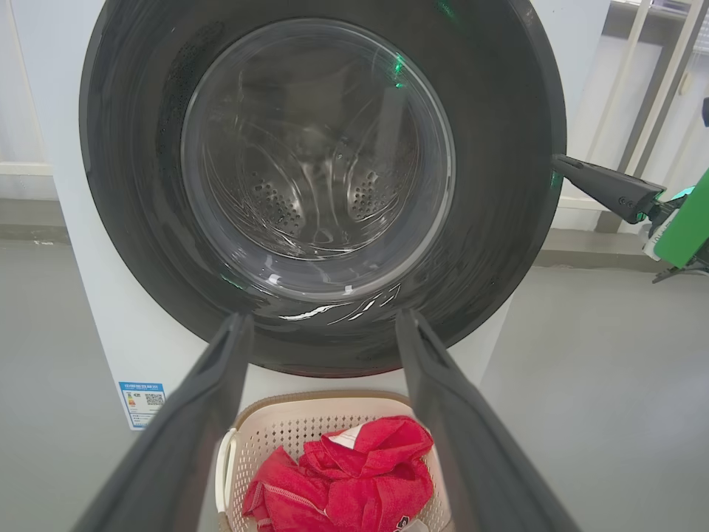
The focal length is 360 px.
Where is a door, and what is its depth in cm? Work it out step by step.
Pixel: (507, 148)
Edges: (90, 188), (559, 188)
Size in pixels = 559 - 90 = 469 px
Actual size ≈ 49.2 cm
Distance = focal length * actual size / size in pixels = 360 * 49.2 / 469 = 37.8 cm
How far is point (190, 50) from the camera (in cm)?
34.2
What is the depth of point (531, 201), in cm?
37.1
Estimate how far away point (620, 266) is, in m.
1.446
